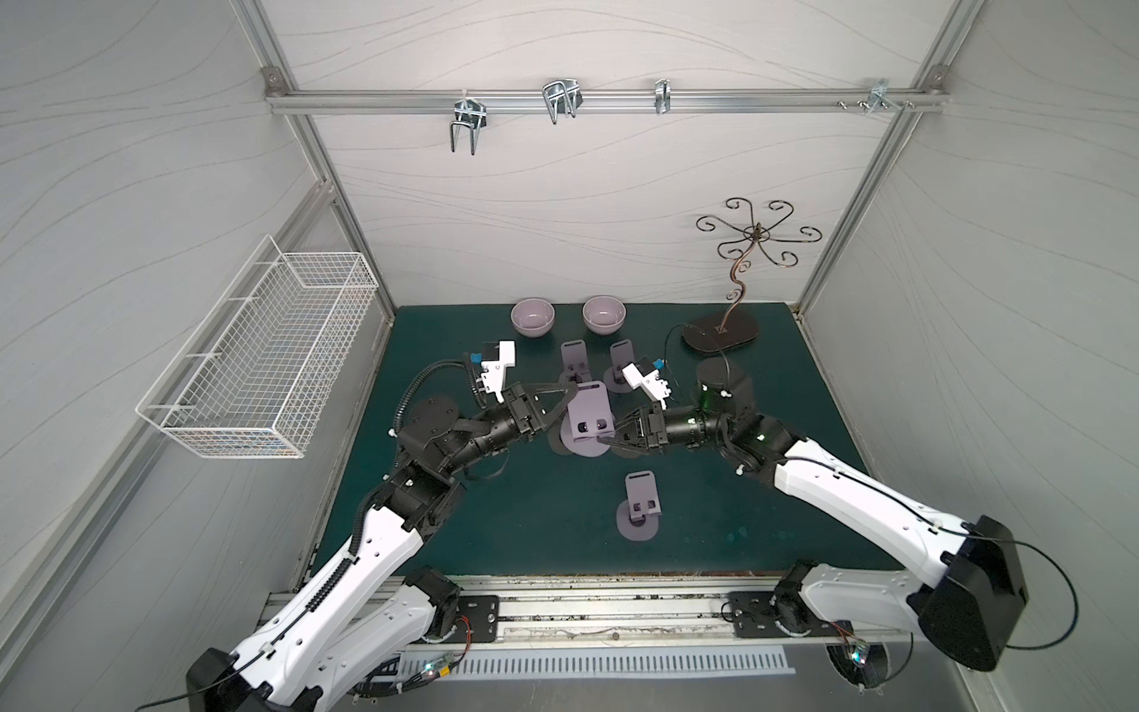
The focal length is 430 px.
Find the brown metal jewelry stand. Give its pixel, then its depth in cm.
(712, 333), 116.5 cm
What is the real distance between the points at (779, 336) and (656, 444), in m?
0.751
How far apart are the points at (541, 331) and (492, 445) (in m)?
0.588
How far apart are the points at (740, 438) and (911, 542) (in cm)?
20.4
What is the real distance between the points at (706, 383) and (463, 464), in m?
0.336
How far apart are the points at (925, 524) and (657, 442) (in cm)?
29.6
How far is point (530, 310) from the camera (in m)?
1.169
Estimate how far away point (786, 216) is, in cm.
96.5
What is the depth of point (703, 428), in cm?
61.8
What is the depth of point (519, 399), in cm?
55.5
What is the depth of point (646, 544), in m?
0.840
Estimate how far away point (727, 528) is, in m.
0.860
